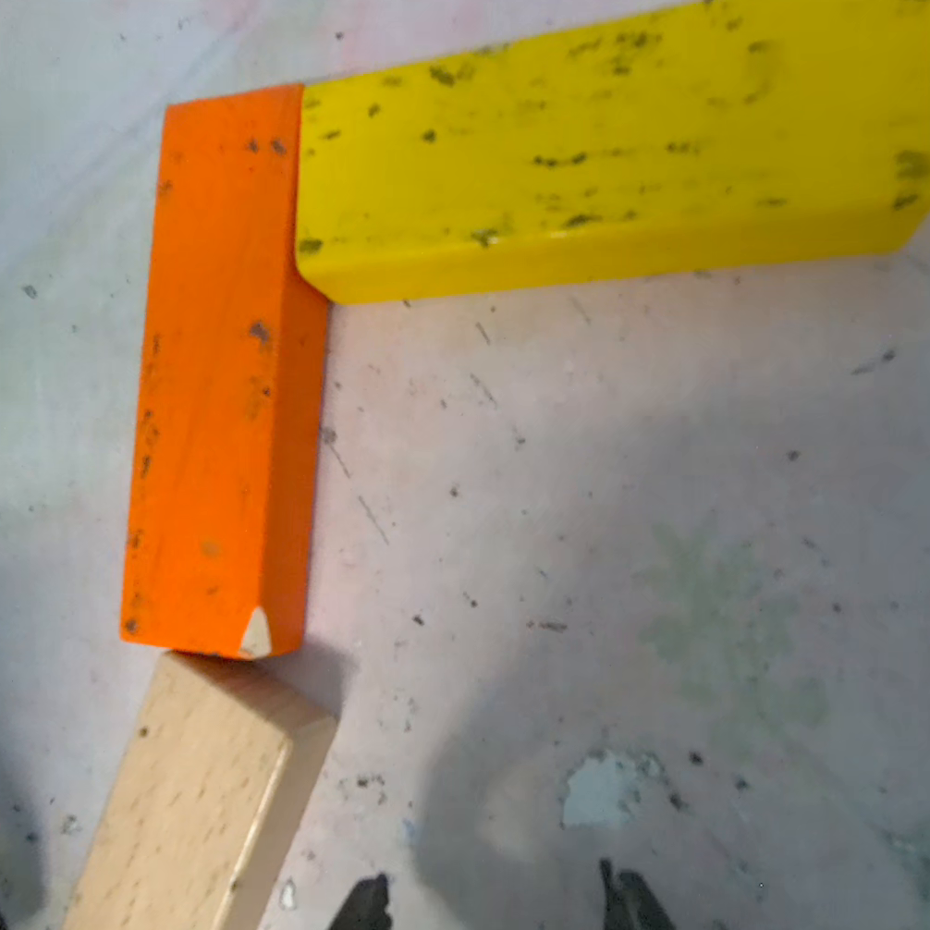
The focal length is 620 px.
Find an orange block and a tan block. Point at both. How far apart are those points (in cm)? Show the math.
Orange block: pixel (220, 375), depth ≈ 10.5 cm
Tan block: pixel (183, 865), depth ≈ 10.5 cm
Difference across the image ≈ 7.7 cm
Depth difference = 10.5 − 10.5 = 0.0 cm
Straight-line distance = √(difference across the image² + depth difference²) = √(7.7² + 0.0²) = 7.7 cm
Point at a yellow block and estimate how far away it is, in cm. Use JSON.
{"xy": [615, 137], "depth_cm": 8.7}
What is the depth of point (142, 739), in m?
0.11
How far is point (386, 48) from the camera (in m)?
0.11
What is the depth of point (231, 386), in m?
0.10
